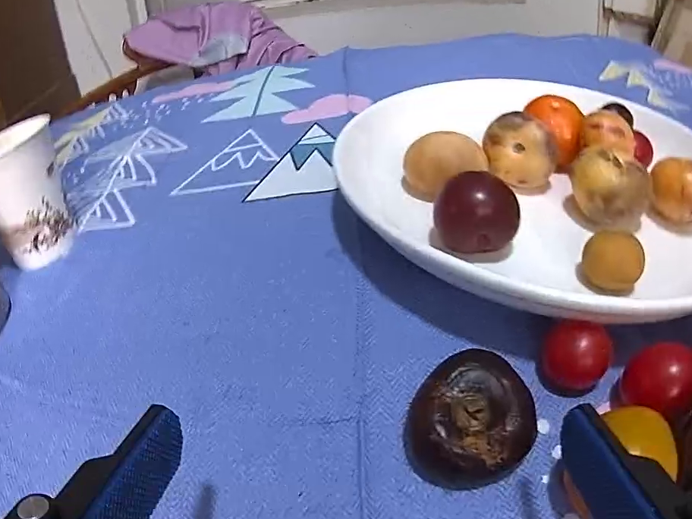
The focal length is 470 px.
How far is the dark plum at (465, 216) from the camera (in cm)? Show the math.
Real span ≈ 3.9 cm
Edge pixels: (432, 216), (520, 216)
Apparent span = 520 − 432 = 88 px
Distance = focal length × real span / apparent span = 470 × 3.9 / 88 = 20.8 cm
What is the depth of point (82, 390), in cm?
17.9
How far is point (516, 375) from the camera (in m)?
0.15
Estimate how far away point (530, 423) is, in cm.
13.8
